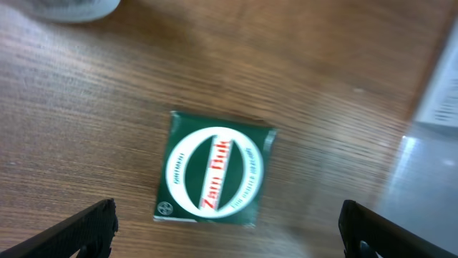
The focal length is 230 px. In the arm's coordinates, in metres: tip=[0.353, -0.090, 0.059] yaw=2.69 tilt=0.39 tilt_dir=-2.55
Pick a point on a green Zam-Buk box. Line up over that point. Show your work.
Green Zam-Buk box: pixel (217, 154)
Spot straight below the gripper: (212, 176)
Offset right in the image ≈ 0.002 m
Offset up in the image ≈ 0.013 m
Image right, in the arm's axes = (cos(yaw), sin(yaw)) = (cos(2.69), sin(2.69)) = (-0.900, 0.436)
Image up, in the arm's axes = (-sin(yaw), cos(yaw)) = (-0.436, -0.900)
Move = offset right × image right + offset up × image up = 0.002 × (-0.900, 0.436) + 0.013 × (-0.436, -0.900) = (-0.007, -0.011) m
New position = tip + move = (0.353, -0.090) + (-0.007, -0.011) = (0.346, -0.101) m
Length of the move = √((-0.007)² + (-0.011)²) = 0.013 m
Lined up before moving (within 0.02 m)? 0.013 < 0.02, so yes
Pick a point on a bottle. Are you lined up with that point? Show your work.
Bottle: pixel (61, 11)
Spot straight below the gripper: (212, 176)
Offset right in the image ≈ -0.086 m
Offset up in the image ≈ 0.095 m
Image right, in the arm's axes = (cos(yaw), sin(yaw)) = (cos(2.69), sin(2.69)) = (-0.900, 0.436)
Image up, in the arm's axes = (-sin(yaw), cos(yaw)) = (-0.436, -0.900)
Move = offset right × image right + offset up × image up = -0.086 × (-0.900, 0.436) + 0.095 × (-0.436, -0.900) = (0.036, -0.123) m
New position = tip + move = (0.353, -0.090) + (0.036, -0.123) = (0.389, -0.213) m
Length of the move = √(0.036² + (-0.123)²) = 0.128 m
Lined up (within 0.02 m)? 0.128 ≥ 0.02, so no
